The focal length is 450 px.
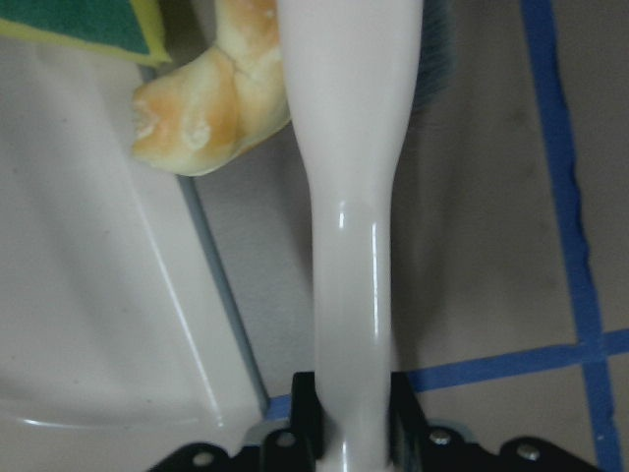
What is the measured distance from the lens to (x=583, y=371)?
17.7 centimetres

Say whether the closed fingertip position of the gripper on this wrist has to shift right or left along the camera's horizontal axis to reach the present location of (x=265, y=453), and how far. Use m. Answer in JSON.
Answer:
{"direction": "left", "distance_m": 0.024}

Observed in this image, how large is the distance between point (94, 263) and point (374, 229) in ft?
0.40

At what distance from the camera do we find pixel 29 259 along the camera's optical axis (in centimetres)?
18.3

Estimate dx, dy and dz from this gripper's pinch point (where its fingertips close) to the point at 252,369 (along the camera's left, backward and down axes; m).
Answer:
(0.039, -0.028, -0.004)

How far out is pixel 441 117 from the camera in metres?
0.16

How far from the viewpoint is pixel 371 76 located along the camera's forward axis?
11.3 centimetres

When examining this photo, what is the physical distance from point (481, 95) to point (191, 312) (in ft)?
0.45

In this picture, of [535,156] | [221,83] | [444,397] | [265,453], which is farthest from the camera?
[444,397]

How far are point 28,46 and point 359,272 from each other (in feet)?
0.48

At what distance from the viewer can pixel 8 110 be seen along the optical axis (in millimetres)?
169

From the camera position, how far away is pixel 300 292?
0.18 meters

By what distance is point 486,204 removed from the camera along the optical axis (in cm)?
16.6

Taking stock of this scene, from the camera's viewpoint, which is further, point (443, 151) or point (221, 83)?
point (443, 151)

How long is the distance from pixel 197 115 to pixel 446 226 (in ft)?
0.31

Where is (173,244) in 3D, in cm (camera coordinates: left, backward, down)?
(5.8, -17.9, 0.4)

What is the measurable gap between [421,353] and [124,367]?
12.4 cm

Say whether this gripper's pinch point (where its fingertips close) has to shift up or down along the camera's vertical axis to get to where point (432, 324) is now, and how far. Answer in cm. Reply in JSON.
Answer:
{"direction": "up", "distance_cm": 2.4}

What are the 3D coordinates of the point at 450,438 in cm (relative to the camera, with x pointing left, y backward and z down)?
(-3.2, -11.2, 5.1)

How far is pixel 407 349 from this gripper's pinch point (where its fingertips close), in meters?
0.04

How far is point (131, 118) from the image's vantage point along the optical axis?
0.17 m

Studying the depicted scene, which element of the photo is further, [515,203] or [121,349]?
[121,349]

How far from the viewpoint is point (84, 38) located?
5.38 inches

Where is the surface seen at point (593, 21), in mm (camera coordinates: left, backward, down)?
(-90, -150, -70)

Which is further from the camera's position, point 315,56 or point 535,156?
point 535,156

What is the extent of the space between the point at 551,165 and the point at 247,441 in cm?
13.5

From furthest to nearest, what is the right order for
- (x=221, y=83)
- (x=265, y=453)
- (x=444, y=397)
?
(x=444, y=397)
(x=221, y=83)
(x=265, y=453)
